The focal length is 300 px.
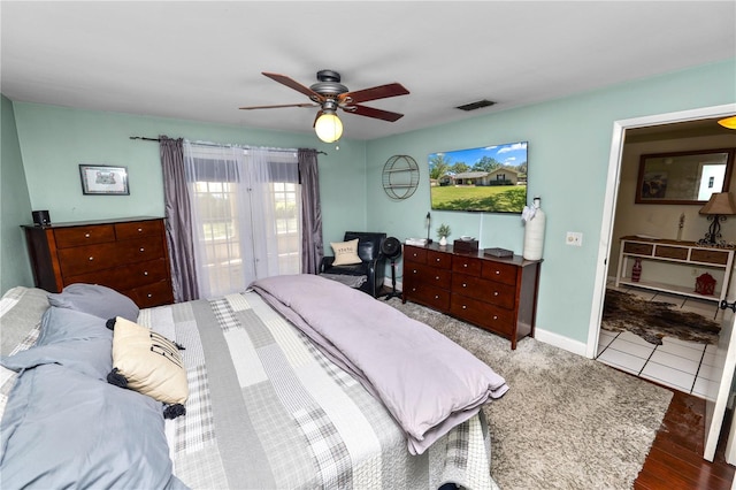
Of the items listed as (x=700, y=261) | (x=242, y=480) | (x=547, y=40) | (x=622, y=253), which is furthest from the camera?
(x=622, y=253)

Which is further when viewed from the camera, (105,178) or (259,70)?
(105,178)

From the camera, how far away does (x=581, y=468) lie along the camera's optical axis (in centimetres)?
178

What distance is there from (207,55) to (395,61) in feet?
4.02

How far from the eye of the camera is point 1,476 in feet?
2.56

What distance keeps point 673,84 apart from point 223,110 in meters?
3.98

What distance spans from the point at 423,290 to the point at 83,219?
3.98 m

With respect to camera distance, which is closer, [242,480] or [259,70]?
[242,480]

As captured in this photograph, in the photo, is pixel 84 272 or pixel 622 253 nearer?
pixel 84 272

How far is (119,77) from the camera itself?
2311 mm

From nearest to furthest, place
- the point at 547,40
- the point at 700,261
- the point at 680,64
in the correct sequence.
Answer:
the point at 547,40 → the point at 680,64 → the point at 700,261

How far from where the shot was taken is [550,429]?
2051mm

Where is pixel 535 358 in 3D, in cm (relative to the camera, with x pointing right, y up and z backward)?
(161, -109, -292)

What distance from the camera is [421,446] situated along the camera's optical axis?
122 centimetres

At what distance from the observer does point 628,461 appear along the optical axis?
5.98 ft

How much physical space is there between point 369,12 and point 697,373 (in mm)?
3826

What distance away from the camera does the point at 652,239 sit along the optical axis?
4859 mm

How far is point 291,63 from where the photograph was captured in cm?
206

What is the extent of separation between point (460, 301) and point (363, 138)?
3.04 meters

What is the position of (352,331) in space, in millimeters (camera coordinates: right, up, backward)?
(-92, -513, -1798)

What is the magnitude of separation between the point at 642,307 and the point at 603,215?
2.47 m

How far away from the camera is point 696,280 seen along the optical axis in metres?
4.56

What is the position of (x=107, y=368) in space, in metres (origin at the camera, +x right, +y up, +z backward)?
(-1.12, -0.53, -1.31)
